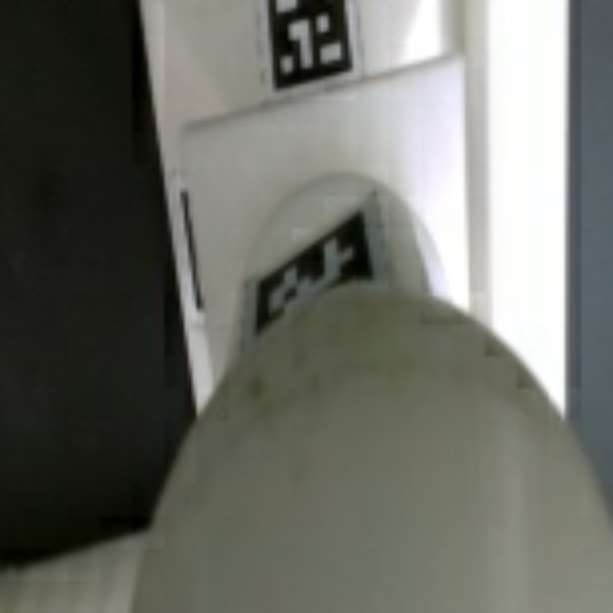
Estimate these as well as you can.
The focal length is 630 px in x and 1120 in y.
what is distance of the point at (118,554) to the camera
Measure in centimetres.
19.5 centimetres
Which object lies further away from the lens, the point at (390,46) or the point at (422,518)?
The point at (390,46)
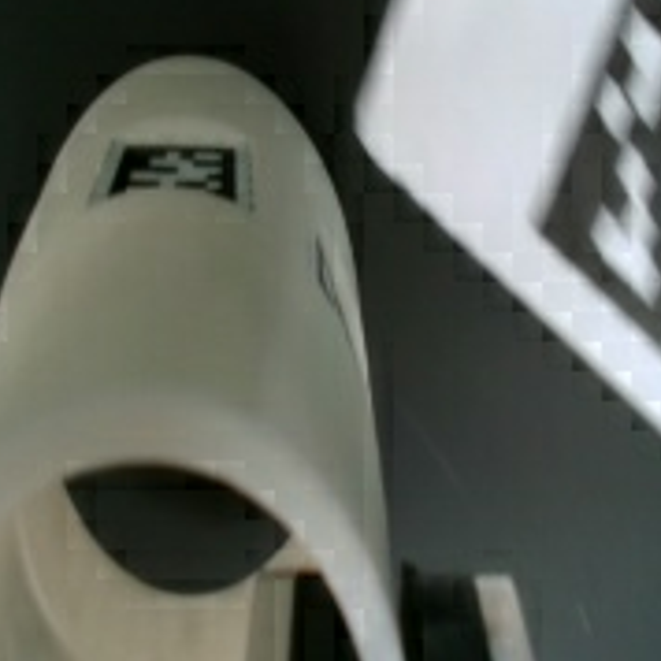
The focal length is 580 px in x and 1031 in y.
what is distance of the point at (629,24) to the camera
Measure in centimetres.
15.9 centimetres
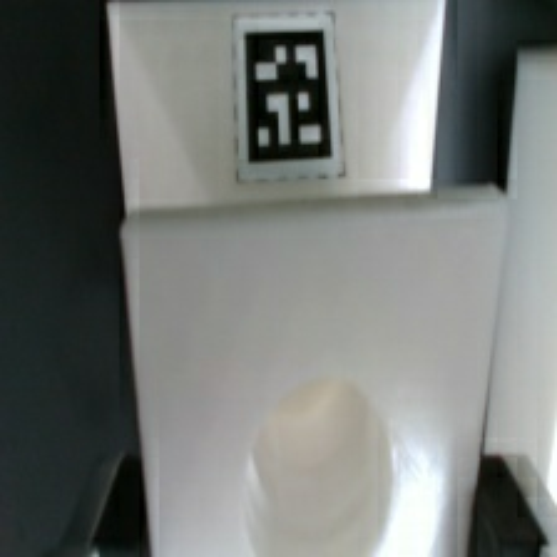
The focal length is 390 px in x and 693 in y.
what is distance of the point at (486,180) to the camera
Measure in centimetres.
12.7 centimetres
